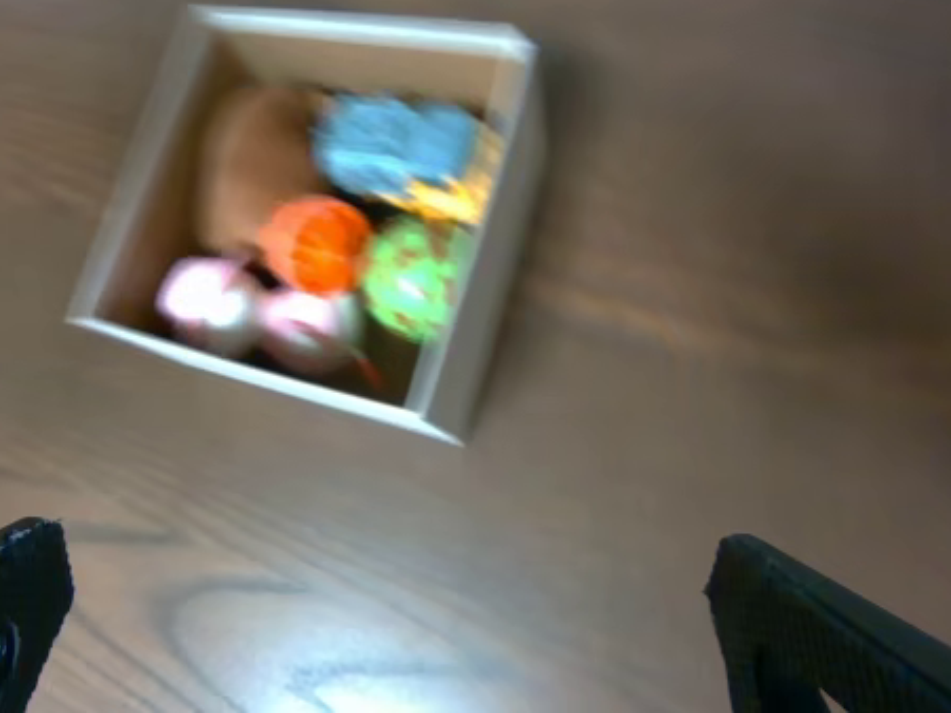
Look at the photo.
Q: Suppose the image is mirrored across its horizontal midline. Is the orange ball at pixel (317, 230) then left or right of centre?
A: Left.
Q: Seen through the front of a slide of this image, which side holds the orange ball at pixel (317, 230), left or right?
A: Left.
